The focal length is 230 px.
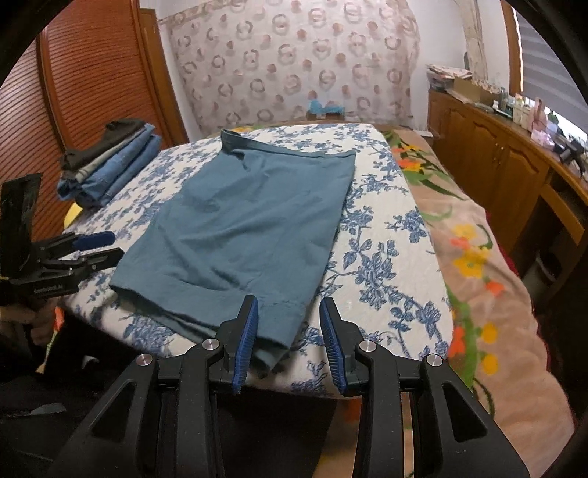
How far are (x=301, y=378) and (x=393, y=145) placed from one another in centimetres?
114.9

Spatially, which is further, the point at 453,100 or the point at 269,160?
the point at 453,100

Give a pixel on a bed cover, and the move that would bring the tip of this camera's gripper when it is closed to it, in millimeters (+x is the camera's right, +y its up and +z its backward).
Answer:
[382,265], offset (75, 19, -43)

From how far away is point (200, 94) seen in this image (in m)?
1.82

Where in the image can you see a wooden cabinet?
(504, 163)

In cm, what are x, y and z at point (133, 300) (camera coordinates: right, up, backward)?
(-15.3, -5.7, -17.9)

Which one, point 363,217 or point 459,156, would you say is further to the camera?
point 459,156

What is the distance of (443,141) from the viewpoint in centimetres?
142.9

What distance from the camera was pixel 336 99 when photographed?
173.6 centimetres

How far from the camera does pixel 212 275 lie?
18.4cm

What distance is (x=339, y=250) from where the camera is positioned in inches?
7.46

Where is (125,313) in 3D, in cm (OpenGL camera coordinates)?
(-15.7, -6.8, -17.0)

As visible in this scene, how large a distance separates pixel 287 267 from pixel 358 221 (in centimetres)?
8.6

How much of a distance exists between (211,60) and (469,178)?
2.40 m

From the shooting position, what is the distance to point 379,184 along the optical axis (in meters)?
0.25

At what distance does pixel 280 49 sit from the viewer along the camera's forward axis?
1.46m

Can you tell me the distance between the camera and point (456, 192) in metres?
0.64

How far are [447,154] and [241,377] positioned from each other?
6.629ft

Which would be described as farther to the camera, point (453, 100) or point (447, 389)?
point (453, 100)
